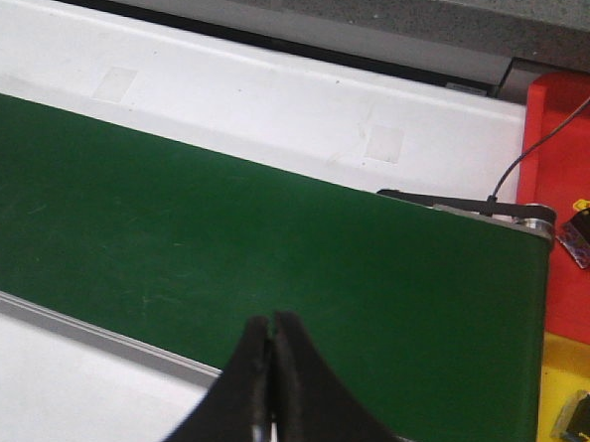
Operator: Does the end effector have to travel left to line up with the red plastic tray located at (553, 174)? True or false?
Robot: false
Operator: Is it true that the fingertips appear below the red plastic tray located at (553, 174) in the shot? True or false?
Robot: true
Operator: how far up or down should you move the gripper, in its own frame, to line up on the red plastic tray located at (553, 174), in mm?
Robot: down by 41
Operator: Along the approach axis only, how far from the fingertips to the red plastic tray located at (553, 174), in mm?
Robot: 313
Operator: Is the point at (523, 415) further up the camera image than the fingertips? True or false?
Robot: false
